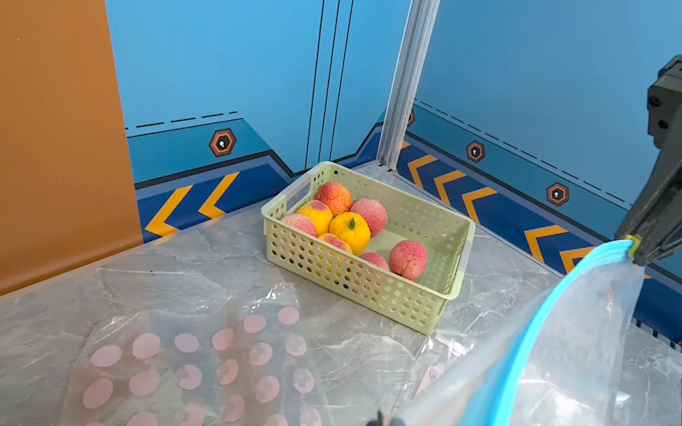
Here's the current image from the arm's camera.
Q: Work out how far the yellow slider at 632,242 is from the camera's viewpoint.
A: 18.2 cm.
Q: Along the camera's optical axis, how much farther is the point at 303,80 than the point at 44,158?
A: 22.0 cm.
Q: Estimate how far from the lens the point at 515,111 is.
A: 74.0 cm.
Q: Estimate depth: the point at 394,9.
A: 77.7 cm.
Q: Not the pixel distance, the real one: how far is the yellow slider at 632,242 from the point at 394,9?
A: 72.2 cm.
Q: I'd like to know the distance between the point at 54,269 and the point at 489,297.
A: 62.7 cm.
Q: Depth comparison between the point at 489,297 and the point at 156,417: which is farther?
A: The point at 489,297.
